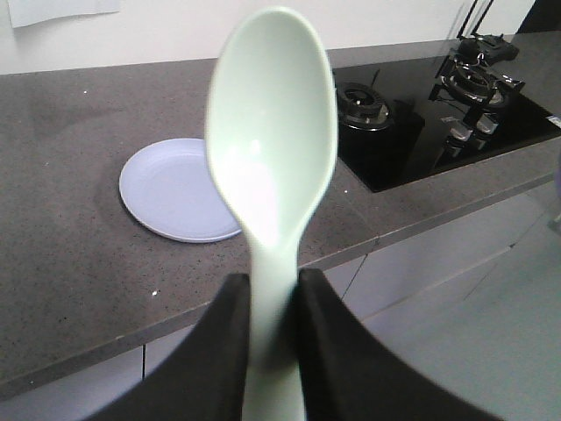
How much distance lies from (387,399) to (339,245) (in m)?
0.619

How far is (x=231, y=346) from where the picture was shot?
0.081 metres

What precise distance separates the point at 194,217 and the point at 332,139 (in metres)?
0.516

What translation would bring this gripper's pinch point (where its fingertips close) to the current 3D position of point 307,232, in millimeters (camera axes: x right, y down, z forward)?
(55, 40, 552)

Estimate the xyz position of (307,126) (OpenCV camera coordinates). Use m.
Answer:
(0.012, -0.020, 0.145)

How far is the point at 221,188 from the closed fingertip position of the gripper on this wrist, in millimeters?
36

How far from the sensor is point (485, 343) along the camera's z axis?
5.172 ft

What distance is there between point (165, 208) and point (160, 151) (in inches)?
4.58

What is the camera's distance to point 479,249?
1.141 meters

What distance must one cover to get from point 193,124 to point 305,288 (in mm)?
741

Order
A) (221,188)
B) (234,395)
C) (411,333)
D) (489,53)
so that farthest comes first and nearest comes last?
1. (411,333)
2. (489,53)
3. (221,188)
4. (234,395)

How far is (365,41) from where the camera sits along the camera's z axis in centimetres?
124.2

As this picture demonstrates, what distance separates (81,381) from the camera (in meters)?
0.530

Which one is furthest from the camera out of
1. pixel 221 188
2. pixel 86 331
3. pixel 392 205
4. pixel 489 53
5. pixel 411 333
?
pixel 411 333

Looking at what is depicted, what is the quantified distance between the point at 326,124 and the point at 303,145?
0.41 inches

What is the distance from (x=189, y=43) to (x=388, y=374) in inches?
38.46

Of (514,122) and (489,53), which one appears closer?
(514,122)

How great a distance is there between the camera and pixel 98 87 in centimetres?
83.7

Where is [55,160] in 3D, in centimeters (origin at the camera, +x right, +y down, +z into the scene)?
(-33.3, -4.1, 67.5)

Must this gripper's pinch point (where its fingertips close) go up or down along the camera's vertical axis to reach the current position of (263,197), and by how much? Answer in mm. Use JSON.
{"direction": "up", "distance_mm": 27}

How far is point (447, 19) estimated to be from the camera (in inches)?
53.95

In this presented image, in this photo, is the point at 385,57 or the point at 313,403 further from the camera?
the point at 385,57

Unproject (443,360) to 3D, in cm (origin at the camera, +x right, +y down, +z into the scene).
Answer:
(58.8, 59.1, 149.1)

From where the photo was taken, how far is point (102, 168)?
68.4 centimetres

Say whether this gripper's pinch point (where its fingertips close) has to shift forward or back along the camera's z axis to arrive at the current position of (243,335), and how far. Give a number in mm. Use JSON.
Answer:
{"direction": "back", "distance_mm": 30}

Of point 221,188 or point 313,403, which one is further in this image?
point 221,188

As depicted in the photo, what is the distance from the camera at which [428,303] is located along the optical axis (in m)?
1.310
